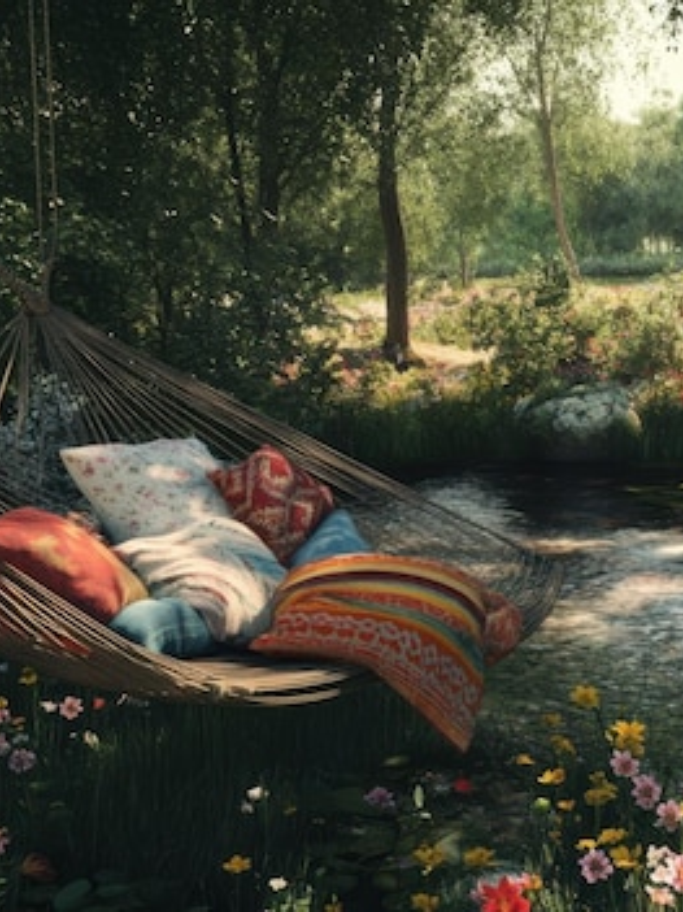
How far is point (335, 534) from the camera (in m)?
4.54
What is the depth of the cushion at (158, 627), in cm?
357.6
